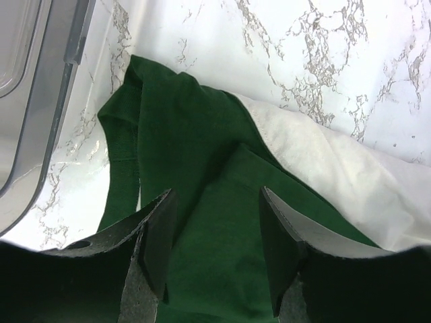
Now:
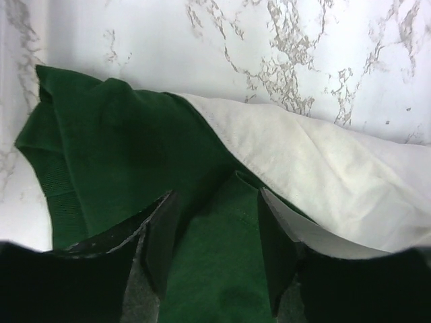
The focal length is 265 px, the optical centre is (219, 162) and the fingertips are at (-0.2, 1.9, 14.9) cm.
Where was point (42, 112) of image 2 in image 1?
[125, 91]
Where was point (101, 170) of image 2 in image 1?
[162, 142]
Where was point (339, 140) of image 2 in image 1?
[353, 150]
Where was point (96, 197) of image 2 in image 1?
[153, 165]
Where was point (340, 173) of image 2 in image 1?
[352, 177]
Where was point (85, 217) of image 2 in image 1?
[139, 182]
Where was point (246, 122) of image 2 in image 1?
[280, 122]
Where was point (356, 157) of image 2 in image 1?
[367, 166]
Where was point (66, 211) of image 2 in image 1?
[123, 175]
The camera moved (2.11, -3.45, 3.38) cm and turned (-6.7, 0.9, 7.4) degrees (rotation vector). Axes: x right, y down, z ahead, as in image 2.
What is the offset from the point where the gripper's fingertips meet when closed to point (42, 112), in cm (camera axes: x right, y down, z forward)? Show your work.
Same point in image 1: (125, 91)
Lens distortion: small
With the camera's turn undone = (125, 91) rotated by (6.7, -0.9, -7.4) degrees = (106, 70)
Parallax in x = 106 - 42 = 64 px
Pixels from centre = 106 - 219 = -113 px
Depth = (focal length · move right - pixels from centre · move ahead) / parallax = (265 · 2.11 - (-113) · 3.38) / 64 = (559.15 - (-381.94)) / 64 = 941.09 / 64 = 14.7 cm
Right of the camera = (x - centre x) · depth / focal length = (42 - 219) · 14.7 / 265 = -9.8 cm
Down from the camera = (y - centre y) · depth / focal length = (112 - 162) · 14.7 / 265 = -2.8 cm
Offset = (right, down, depth) - fingertips = (-9.8, -2.8, 14.7) - (-0.2, 1.9, 14.9) = (-9.6, -4.7, -0.2) cm
Between the fingers? no
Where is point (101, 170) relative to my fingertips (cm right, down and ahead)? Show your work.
Same point in image 1: (162, 142)
Lens distortion: small
With the camera's turn undone = (162, 142) rotated by (6.7, -0.9, -7.4) degrees = (153, 118)
Parallax in x = 153 - 101 = 52 px
Pixels from centre = 153 - 219 = -66 px
Depth = (focal length · move right - pixels from centre · move ahead) / parallax = (265 · 2.11 - (-66) · 3.38) / 52 = (559.15 - (-223.08)) / 52 = 782.23 / 52 = 15.0 cm
Right of the camera = (x - centre x) · depth / focal length = (101 - 219) · 15.0 / 265 = -6.7 cm
Down from the camera = (y - centre y) · depth / focal length = (170 - 162) · 15.0 / 265 = 0.5 cm
Offset = (right, down, depth) - fingertips = (-6.7, 0.5, 15.0) - (-0.2, 1.9, 14.9) = (-6.5, -1.4, 0.1) cm
Between the fingers? no
